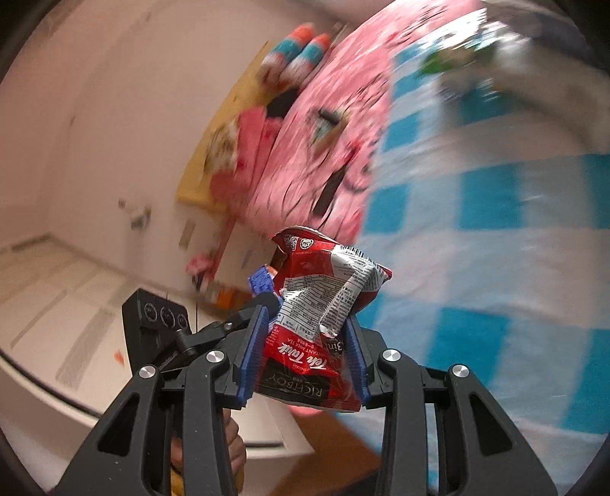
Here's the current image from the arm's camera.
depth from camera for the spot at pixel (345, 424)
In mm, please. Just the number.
169

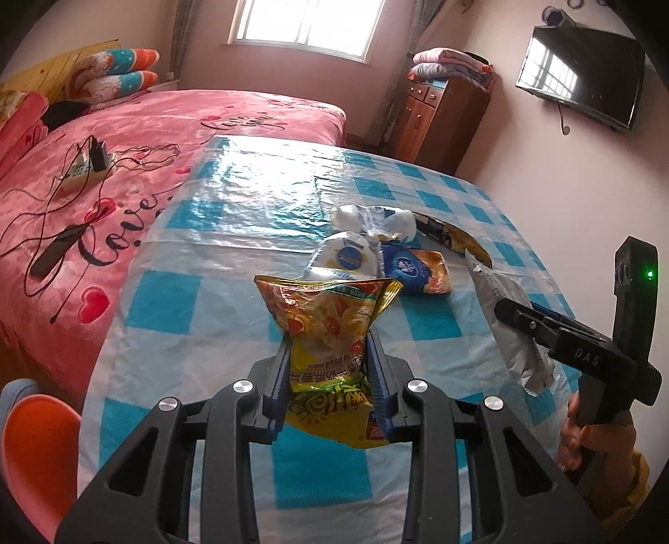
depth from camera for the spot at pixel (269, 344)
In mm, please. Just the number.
167

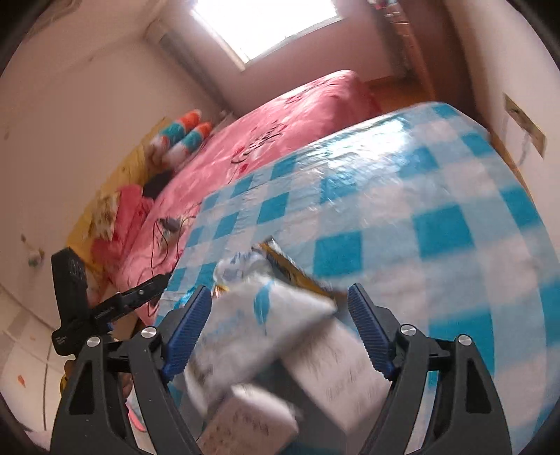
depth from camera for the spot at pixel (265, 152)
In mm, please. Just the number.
777

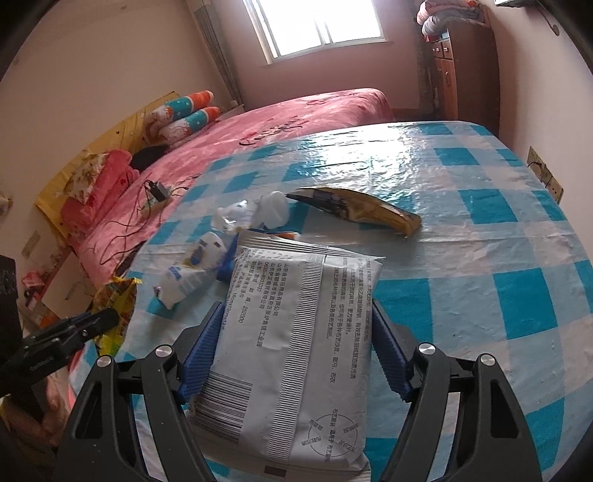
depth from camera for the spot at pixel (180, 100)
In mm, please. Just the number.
1571

